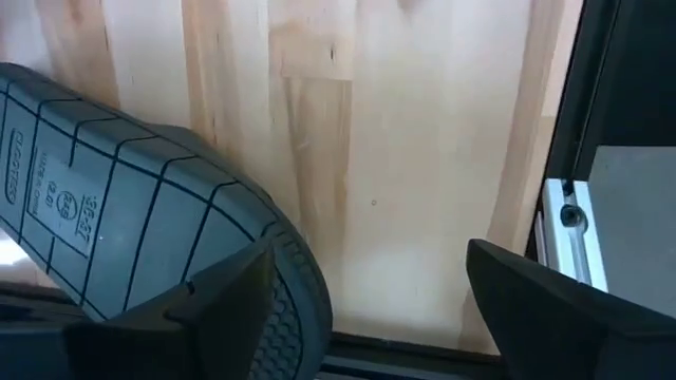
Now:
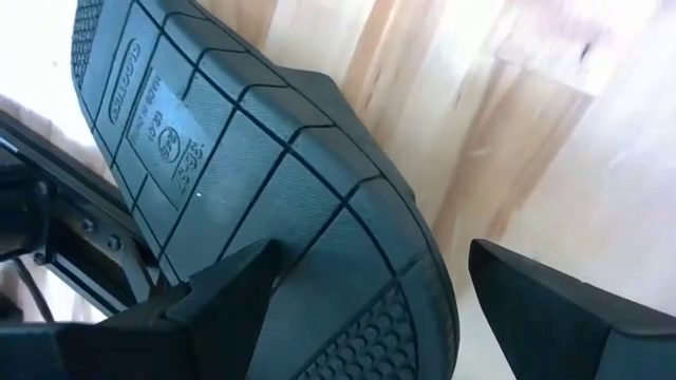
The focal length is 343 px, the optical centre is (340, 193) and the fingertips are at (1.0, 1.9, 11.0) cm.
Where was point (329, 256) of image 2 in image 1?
[209, 246]
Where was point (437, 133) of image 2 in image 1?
[271, 143]
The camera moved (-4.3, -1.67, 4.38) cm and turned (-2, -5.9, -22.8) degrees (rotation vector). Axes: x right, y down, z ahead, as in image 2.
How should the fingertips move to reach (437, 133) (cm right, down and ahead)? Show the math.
Match in image 1: (271, 143)
Lens distortion: small
Corrected for the turn = (271, 143) rotated by (2, 5.9, 22.8) degrees = (333, 116)
Parallax in x = 333 - 437 = -104 px
Pixels from centre = 333 - 340 = -7 px
Depth = (focal length * move right - pixels from centre * move ahead) / parallax = (343 * (-4.3) - (-7) * 4.38) / (-104) = (-1474.9 - (-30.66)) / (-104) = -1444.24 / (-104) = 13.9 cm
Right of the camera = (x - centre x) * depth / focal length = (437 - 340) * 13.9 / 343 = 3.9 cm
Down from the camera = (y - centre y) * depth / focal length = (133 - 193) * 13.9 / 343 = -2.4 cm
Offset = (right, down, depth) - fingertips = (3.9, -2.4, 13.9) - (1.0, 1.9, 11.0) = (2.9, -4.3, 2.9) cm
Between the fingers? no
